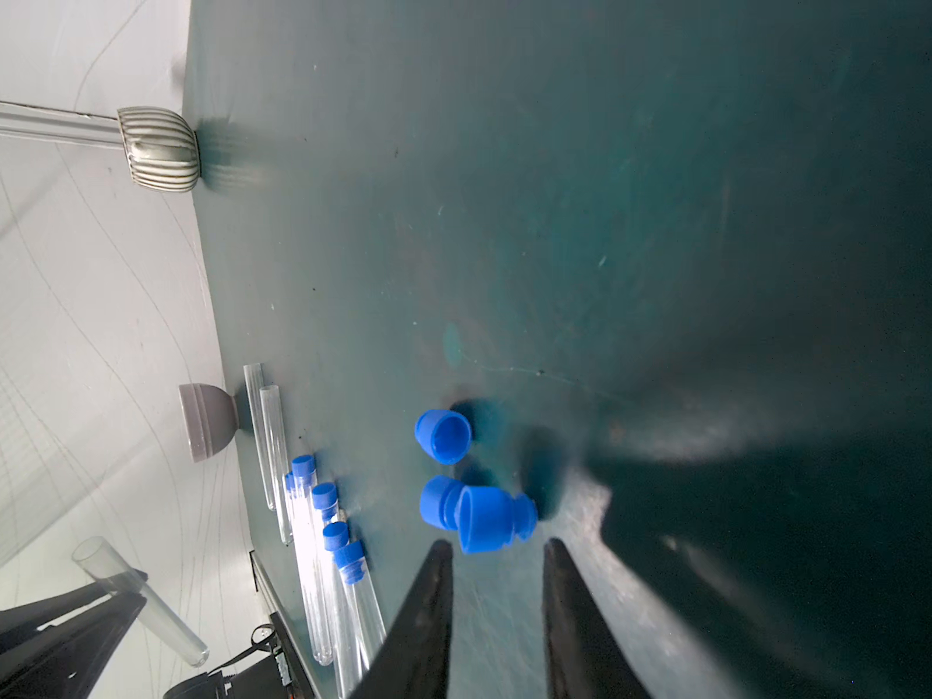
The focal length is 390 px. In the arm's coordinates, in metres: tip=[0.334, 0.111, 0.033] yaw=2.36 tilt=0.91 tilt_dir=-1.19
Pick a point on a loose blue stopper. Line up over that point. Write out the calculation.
Loose blue stopper: at (493, 520)
Where the gripper would land: (557, 525)
Error right in the picture ≈ -0.007 m
Error up in the picture ≈ 0.004 m
Picture right, in the arm's axes = (cos(yaw), sin(yaw)) = (cos(2.36), sin(2.36)) = (-0.710, 0.704)
Picture up, in the arm's axes = (-sin(yaw), cos(yaw)) = (-0.704, -0.710)
Move = error right × picture right + error up × picture up = -0.007 × (-0.710, 0.704) + 0.004 × (-0.704, -0.710) = (0.002, -0.008) m
Target = tip + move = (0.334, 0.111) + (0.002, -0.008) = (0.336, 0.103) m
Distance to move = √(0.002² + (-0.008)²) = 0.008 m
Already lined up (within 0.02 m)? 0.008 < 0.02, so yes
